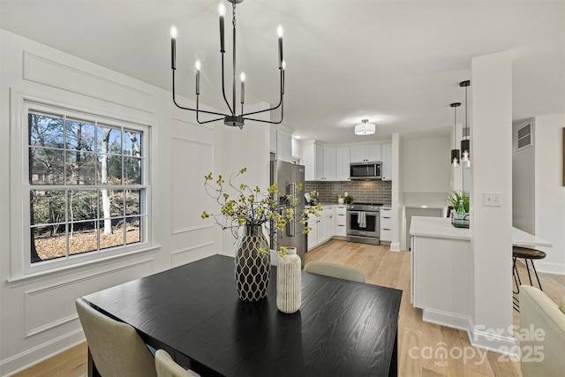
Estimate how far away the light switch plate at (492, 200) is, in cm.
209.4
